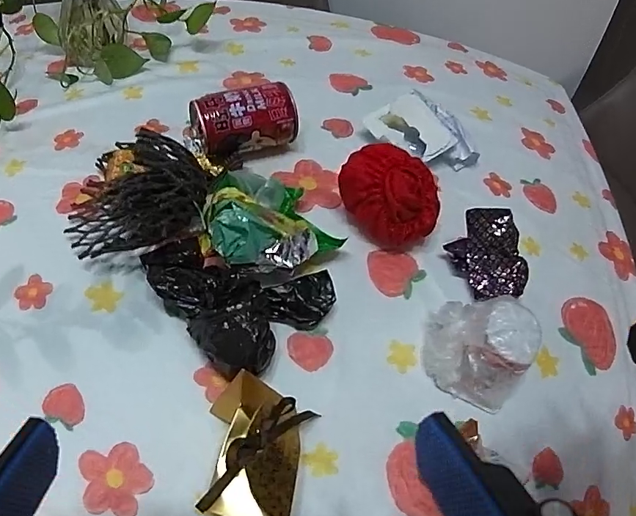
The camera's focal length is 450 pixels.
Tell me if the purple sequined wrapper at <490, 255> is nearer to the camera than 30 inches.
Yes.
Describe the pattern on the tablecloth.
It has strawberries, red or orange flowers and small yellow flower or star shapes on a white background.
what is distance of the spot at pixel <409, 386> to the camera
Use inches. Roughly is fine. Leave out the unit.
13
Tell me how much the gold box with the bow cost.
The photo doesn't show what the gold box cost, so I can't tell.
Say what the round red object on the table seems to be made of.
It seems to be made of gathered, shiny fabric.
From this vantage point, how far off is the red drink can at <244, 116> in inches? Roughly is fine. Leave out the unit.
15
Measure how far the dark ribbon at <247, 451> and the red fabric rosette at <391, 196> are from each other. Use inches. Roughly is fine. Leave out the unit.
8
